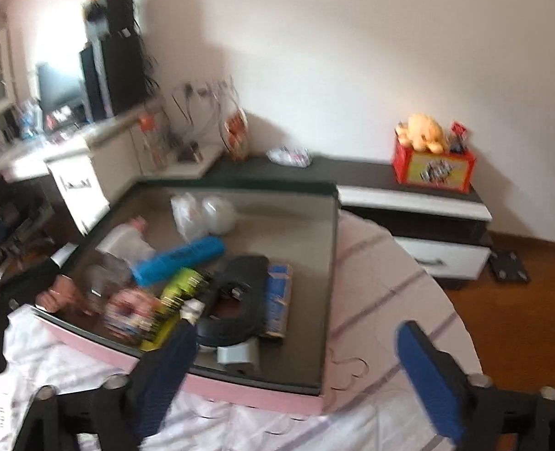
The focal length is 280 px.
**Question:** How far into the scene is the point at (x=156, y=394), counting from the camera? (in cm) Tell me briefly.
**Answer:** From where the picture was taken, the point at (x=156, y=394) is about 6.7 centimeters away.

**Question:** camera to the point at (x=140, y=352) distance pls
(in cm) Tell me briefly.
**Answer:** From where the picture was taken, the point at (x=140, y=352) is about 16.4 centimeters away.

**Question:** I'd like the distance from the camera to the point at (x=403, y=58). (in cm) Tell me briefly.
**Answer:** The distance between the lens and the point at (x=403, y=58) is 93.3 centimeters.

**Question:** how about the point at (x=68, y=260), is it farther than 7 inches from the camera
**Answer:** Yes.

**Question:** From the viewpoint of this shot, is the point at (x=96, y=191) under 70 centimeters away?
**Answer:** No.

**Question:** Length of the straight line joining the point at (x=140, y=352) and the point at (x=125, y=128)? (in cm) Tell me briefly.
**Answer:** From the point at (x=140, y=352) to the point at (x=125, y=128) it is 110.9 centimeters.

